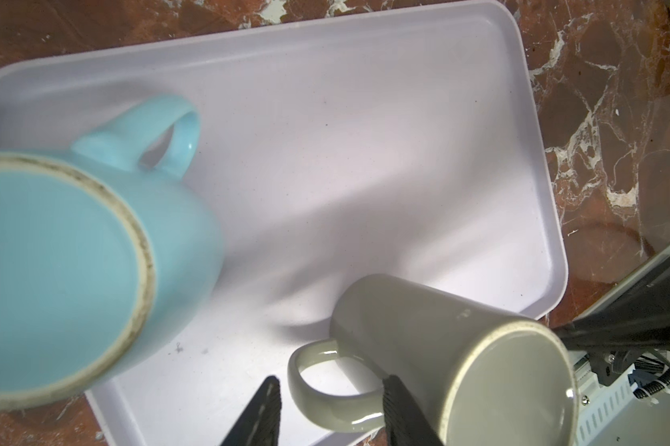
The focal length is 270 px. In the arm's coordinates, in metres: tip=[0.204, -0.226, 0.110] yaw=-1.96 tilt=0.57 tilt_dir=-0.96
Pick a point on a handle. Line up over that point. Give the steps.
Handle: at (324, 404)
Going straight down, the gripper lands at: (282, 318)
Error right in the image ≈ 0.006 m
Error up in the image ≈ -0.018 m
Image right, in the arm's axes = (cos(yaw), sin(yaw)) = (cos(-1.96), sin(-1.96)) = (-0.379, -0.925)
Image up, in the arm's axes = (-sin(yaw), cos(yaw)) = (0.925, -0.379)
Move = error right * image right + error up * image up = 0.006 * (-0.379, -0.925) + (-0.018) * (0.925, -0.379) = (-0.019, 0.001) m
Target = tip + move = (0.204, -0.226) + (-0.019, 0.001) = (0.185, -0.225) m
Length of the move = sqrt((-0.019)^2 + 0.001^2) = 0.019 m
Lined up before moving (within 0.02 m)? 0.019 < 0.02, so yes
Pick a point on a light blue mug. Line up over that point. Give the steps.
Light blue mug: at (54, 270)
Going straight down, the gripper lands at: (282, 318)
Error right in the image ≈ -0.073 m
Error up in the image ≈ 0.044 m
Image right, in the arm's axes = (cos(yaw), sin(yaw)) = (cos(-1.96), sin(-1.96)) = (-0.379, -0.925)
Image up, in the arm's axes = (-sin(yaw), cos(yaw)) = (0.925, -0.379)
Move = error right * image right + error up * image up = -0.073 * (-0.379, -0.925) + 0.044 * (0.925, -0.379) = (0.068, 0.051) m
Target = tip + move = (0.204, -0.226) + (0.068, 0.051) = (0.272, -0.175) m
Length of the move = sqrt(0.068^2 + 0.051^2) = 0.085 m
Lined up before moving (within 0.02 m)? 0.085 >= 0.02, so no
